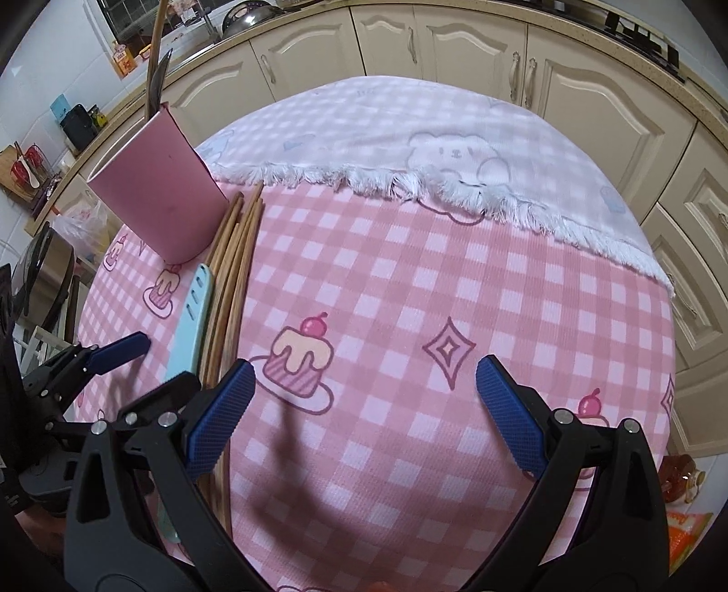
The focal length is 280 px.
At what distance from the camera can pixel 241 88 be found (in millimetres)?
828

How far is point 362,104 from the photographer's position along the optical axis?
25.7 centimetres

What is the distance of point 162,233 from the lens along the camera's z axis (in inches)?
6.64

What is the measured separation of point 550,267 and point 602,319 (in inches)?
1.77

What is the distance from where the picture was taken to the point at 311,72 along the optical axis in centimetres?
92.4

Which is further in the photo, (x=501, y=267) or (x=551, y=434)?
(x=501, y=267)

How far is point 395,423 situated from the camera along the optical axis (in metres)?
0.118

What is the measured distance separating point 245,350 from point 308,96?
312mm

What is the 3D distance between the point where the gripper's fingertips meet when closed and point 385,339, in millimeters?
15

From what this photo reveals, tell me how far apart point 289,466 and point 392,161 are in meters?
0.206

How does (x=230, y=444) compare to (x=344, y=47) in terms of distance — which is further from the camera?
(x=344, y=47)

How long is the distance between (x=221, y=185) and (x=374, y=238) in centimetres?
17.6

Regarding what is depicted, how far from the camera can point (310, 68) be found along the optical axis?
90.4 cm

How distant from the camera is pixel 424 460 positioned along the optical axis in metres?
0.106

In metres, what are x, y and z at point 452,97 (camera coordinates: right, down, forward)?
(0.089, -0.188, 0.234)

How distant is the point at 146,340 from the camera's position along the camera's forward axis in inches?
6.44

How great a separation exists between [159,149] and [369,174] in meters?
0.150

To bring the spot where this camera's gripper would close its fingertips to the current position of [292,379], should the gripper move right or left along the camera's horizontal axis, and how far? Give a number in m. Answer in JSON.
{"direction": "left", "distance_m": 0.040}

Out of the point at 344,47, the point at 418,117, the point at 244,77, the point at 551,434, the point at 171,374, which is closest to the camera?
the point at 551,434

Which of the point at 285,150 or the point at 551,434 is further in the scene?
the point at 285,150

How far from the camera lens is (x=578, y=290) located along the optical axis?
0.126m

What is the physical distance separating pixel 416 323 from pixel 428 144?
142 mm

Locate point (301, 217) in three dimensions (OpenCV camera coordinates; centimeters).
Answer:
(-4.6, -4.4, 19.1)

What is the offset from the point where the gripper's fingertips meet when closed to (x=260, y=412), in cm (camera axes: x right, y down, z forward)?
(-5.7, 3.4, 0.2)

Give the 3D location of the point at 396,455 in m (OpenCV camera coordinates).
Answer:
(0.014, 0.080, 0.110)

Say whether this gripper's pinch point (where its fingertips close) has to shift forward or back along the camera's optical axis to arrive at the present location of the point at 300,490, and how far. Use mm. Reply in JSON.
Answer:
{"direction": "back", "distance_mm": 22}

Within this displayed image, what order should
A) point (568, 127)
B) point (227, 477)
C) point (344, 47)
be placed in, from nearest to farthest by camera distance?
1. point (227, 477)
2. point (568, 127)
3. point (344, 47)
